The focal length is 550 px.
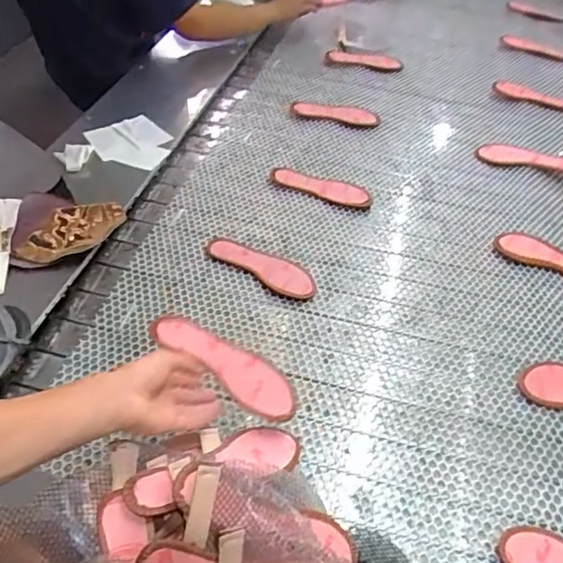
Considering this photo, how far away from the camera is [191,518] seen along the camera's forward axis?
560 millimetres

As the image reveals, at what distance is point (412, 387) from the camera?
2.849 feet

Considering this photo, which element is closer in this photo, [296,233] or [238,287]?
[238,287]

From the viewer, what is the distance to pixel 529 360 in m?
0.915

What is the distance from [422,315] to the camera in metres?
0.970

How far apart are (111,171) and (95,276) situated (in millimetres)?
271

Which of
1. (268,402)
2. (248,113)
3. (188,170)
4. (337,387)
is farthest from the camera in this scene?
(248,113)

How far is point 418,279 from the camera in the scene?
3.390ft

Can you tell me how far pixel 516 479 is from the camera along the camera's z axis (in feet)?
2.567

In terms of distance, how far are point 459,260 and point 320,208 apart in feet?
0.970

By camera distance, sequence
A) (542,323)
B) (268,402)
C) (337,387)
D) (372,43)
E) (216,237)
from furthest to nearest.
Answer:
(372,43)
(216,237)
(542,323)
(337,387)
(268,402)

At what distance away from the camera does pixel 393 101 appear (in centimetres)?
148.3

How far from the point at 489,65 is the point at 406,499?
4.600ft

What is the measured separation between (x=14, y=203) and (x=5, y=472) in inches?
29.37

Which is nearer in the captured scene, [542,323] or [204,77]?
[542,323]

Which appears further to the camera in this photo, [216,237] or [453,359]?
[216,237]

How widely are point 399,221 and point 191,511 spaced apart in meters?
0.761

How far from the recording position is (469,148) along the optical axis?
1361 millimetres

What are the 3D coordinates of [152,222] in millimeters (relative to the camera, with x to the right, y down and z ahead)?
(-253, -115, 1080)

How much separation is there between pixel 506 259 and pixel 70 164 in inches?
35.36

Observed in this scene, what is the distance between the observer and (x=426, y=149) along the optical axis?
1.332 m

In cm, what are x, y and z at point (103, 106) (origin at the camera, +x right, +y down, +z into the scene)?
(-41.3, -40.5, 128.1)

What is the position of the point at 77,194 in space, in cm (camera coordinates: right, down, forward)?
(-41.7, -17.9, 113.0)
